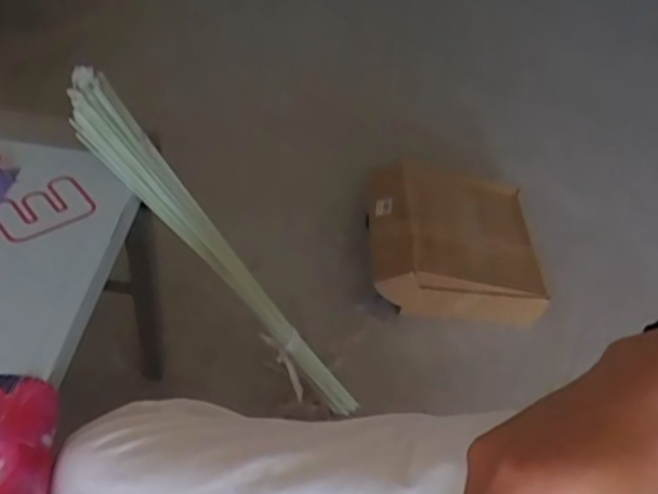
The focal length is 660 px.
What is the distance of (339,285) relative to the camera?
133.2 cm

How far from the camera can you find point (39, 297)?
0.614 metres

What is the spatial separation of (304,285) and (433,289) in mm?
252

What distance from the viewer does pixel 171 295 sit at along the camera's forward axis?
1.119 metres

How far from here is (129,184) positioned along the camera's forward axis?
2.421 ft

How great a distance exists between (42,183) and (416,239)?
75.6 centimetres

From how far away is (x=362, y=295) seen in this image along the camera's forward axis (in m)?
1.338

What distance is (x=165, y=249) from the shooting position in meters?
1.037

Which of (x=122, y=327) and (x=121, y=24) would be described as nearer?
(x=122, y=327)

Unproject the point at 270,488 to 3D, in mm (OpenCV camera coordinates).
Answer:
(-40, 163, 449)

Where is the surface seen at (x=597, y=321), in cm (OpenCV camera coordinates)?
(53.2, 14.7, 131.1)

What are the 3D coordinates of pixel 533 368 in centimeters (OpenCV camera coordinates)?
(40.0, 23.9, 129.7)

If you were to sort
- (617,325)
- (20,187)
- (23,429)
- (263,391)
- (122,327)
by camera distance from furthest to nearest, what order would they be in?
(617,325)
(263,391)
(122,327)
(20,187)
(23,429)

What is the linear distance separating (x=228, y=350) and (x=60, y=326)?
591 millimetres

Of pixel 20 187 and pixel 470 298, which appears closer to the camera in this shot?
pixel 20 187

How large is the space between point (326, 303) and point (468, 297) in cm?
27.9

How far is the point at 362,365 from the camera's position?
1.235 meters

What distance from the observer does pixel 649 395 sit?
27.1 centimetres

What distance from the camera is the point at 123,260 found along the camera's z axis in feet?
3.184

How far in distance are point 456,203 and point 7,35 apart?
1.414 meters

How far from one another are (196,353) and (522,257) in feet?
2.256

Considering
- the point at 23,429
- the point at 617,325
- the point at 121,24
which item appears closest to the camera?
the point at 23,429

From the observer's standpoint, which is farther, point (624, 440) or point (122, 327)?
point (122, 327)
